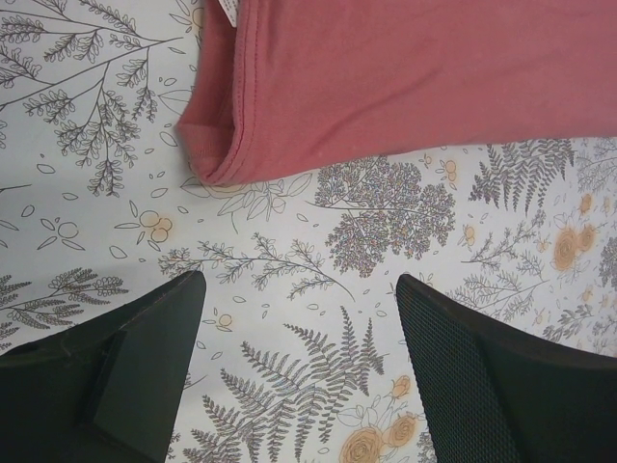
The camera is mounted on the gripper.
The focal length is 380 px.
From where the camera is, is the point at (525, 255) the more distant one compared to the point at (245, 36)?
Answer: Yep.
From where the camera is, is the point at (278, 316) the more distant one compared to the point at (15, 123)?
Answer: Yep.
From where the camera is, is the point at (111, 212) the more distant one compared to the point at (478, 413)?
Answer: Yep.
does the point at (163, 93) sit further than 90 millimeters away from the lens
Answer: Yep.
